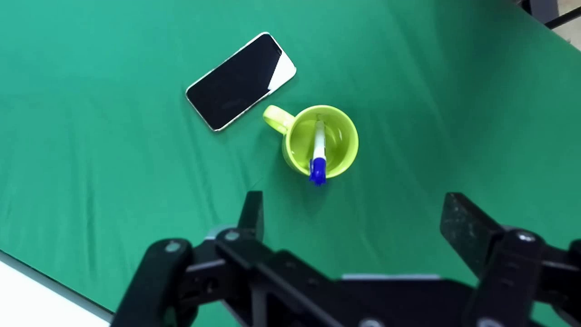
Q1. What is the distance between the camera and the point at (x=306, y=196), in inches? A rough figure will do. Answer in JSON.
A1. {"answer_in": 19}

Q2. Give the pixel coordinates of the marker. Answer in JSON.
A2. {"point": [319, 147]}

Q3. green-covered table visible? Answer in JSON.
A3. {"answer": true}

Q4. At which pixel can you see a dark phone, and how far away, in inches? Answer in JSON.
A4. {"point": [238, 81], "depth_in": 18}

